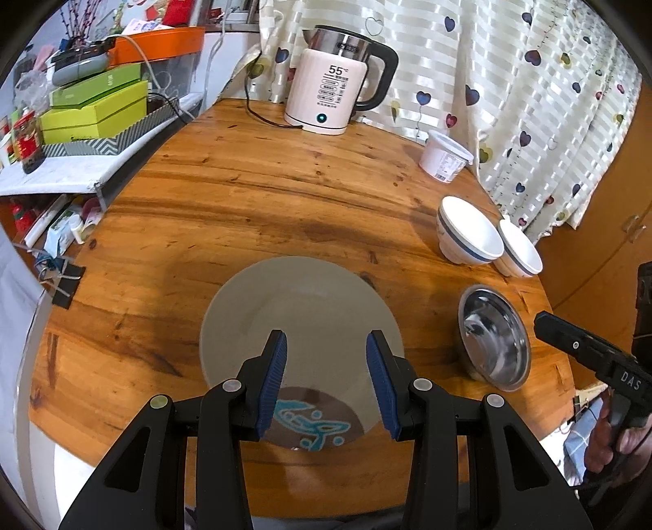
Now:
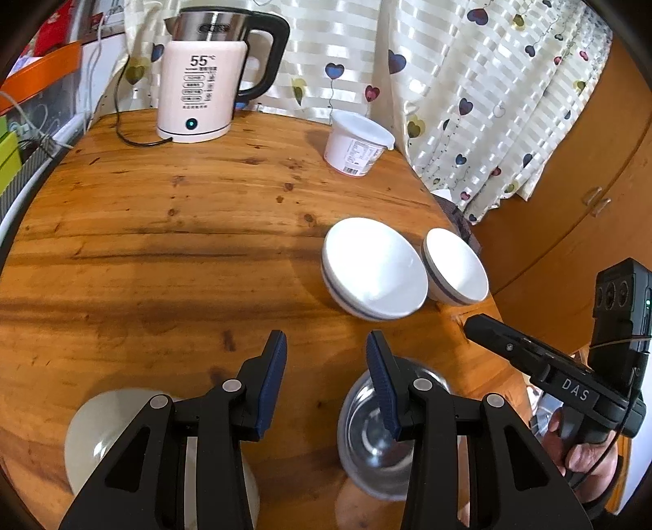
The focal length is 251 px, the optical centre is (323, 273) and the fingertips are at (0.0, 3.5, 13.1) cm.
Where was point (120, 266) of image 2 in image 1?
[280, 195]
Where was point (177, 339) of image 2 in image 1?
[334, 248]
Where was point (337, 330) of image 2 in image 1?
[443, 270]
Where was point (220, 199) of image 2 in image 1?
[353, 174]
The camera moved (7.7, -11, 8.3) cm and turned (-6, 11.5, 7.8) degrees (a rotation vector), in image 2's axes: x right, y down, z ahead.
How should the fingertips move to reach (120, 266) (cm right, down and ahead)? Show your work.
Match in image 1: (280, 195)
Lens distortion: large, but it mostly cancels out here
With the camera's turn undone = (280, 195) rotated by (6, -11.5, -7.8) degrees = (209, 170)
Disparity in y = 170 - 266 = -96 px
Pixels from centre = 170 - 273 = -103 px
Depth = (focal length × move down - pixels from centre × move ahead) / disparity = (251 × (-11) - (-103) × 8.3) / (-96) = (-2761 - (-854.9)) / (-96) = -1906.1 / (-96) = 19.9 cm
Right of the camera ≈ -21.4 cm
Down from the camera ≈ -0.7 cm
From the fingertips = (right, down, depth) - fingertips = (-21.4, -0.7, 19.9) - (0.0, 3.5, 13.1) = (-21.4, -4.2, 6.8) cm
Between the fingers? no
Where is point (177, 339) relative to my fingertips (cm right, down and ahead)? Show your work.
Match in image 1: (334, 248)
Lens distortion: too large to triangulate
Depth ≈ 18.3 cm
Right of the camera ≈ -12.5 cm
Down from the camera ≈ 5.7 cm
From the fingertips = (right, down, depth) - fingertips = (-12.5, 5.7, 18.3) - (0.0, 3.5, 13.1) = (-12.5, 2.2, 5.2) cm
Between the fingers? no
